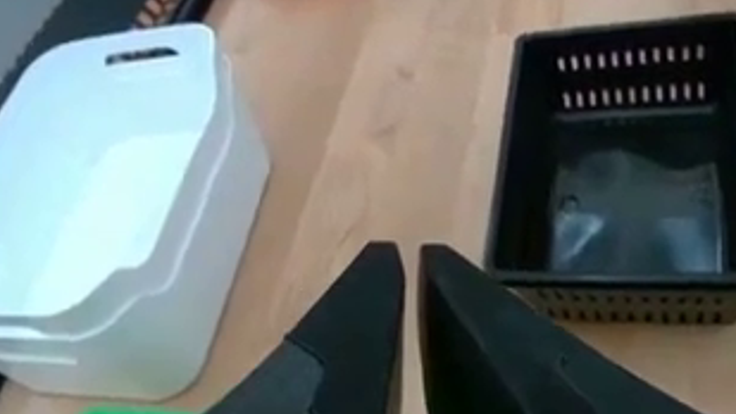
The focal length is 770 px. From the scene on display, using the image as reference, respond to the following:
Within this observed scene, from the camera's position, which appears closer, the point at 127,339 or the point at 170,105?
the point at 127,339

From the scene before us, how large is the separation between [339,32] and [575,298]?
310 millimetres

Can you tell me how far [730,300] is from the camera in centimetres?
31.7

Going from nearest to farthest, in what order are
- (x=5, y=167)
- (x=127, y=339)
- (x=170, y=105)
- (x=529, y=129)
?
(x=127, y=339) → (x=529, y=129) → (x=5, y=167) → (x=170, y=105)

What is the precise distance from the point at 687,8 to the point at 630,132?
0.111m

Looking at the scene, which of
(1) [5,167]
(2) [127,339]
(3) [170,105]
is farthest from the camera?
(3) [170,105]

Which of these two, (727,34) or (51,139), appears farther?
(51,139)

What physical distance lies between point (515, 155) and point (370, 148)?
0.431 feet

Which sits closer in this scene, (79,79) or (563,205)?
(563,205)

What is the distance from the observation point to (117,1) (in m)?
2.347

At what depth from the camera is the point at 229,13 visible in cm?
63.8

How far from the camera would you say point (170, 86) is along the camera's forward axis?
489 millimetres

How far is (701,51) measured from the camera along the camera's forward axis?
0.393 metres

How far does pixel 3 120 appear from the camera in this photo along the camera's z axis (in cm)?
45.3

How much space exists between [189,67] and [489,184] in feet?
0.645

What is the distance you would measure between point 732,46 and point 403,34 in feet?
0.759

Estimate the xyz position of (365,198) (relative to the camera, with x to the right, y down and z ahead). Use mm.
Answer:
(-2, -6, 462)

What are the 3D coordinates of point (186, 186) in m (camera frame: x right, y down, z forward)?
(-0.093, -0.011, 0.392)

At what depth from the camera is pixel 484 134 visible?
0.463 metres

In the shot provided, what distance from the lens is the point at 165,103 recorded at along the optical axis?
0.499m

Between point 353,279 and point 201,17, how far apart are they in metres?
0.591

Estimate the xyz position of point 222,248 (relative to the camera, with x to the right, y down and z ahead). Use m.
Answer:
(-0.081, 0.023, 0.431)

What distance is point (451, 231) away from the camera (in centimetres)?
42.7
